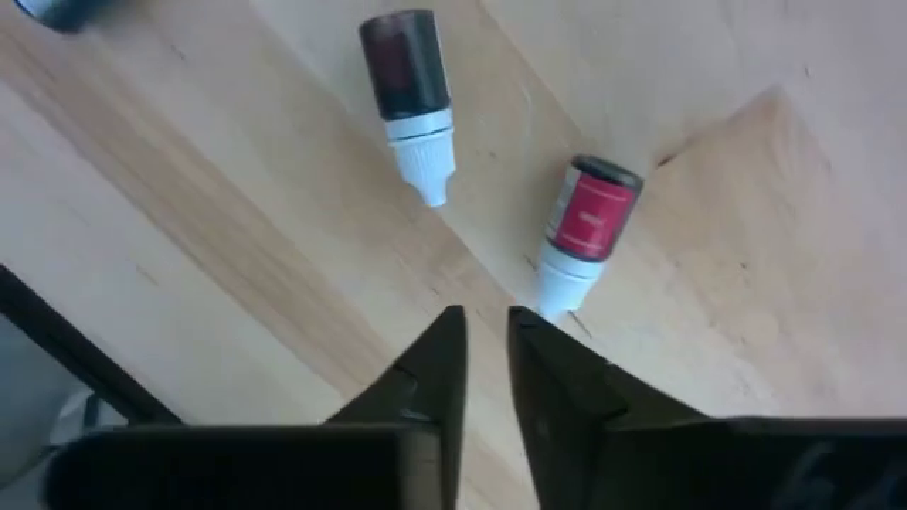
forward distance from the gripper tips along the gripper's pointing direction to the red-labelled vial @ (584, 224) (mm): 16
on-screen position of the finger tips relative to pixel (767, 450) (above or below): above
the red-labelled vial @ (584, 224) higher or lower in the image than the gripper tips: higher
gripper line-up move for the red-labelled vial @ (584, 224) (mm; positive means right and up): [23, 21]
